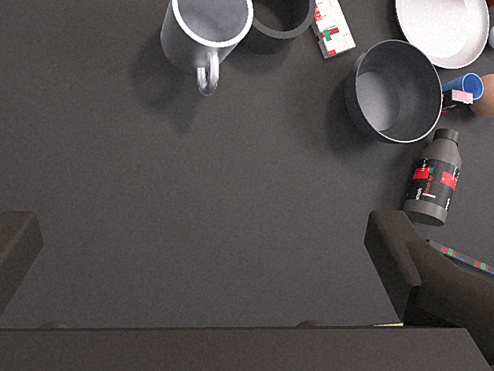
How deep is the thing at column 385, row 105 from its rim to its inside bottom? About 0.047 m
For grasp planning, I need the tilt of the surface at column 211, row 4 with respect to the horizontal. About 88 degrees
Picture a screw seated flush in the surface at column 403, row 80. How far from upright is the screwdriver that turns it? About 47 degrees
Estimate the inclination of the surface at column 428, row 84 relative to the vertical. About 10 degrees
